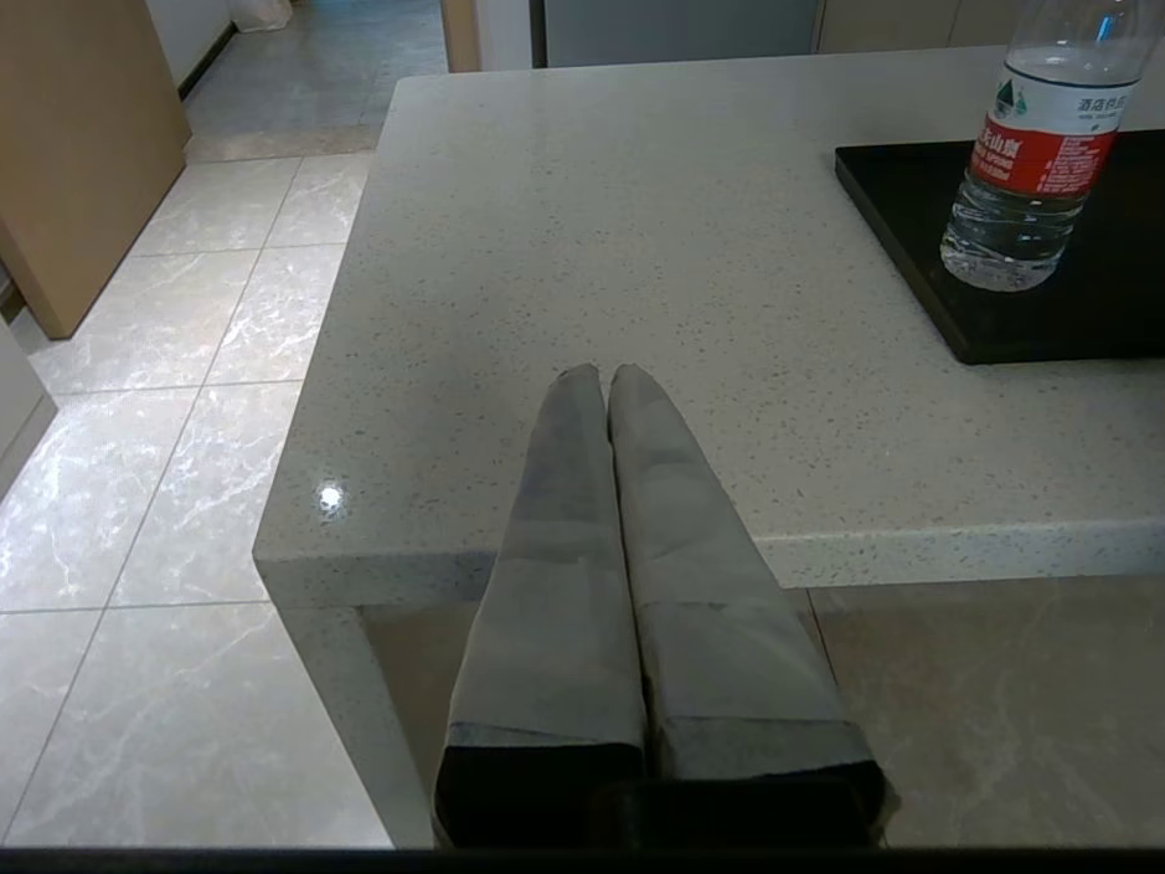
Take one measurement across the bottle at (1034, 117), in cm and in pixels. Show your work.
True size ≈ 6.3 cm
Edge pixels: (994, 99), (1107, 150)
Size in the image = √((1107 − 994)² + (150 − 99)²) = 124 px
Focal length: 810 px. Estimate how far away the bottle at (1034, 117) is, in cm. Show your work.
Distance from the camera = focal length × true size / size in the image = 810 × 6.3 / 124 = 41.2 cm
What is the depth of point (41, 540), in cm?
153.0
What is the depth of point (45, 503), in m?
1.602
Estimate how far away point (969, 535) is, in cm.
36.2
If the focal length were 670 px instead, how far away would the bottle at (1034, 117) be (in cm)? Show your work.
Distance from the camera = focal length × true size / size in the image = 670 × 6.3 / 124 = 34.0 cm
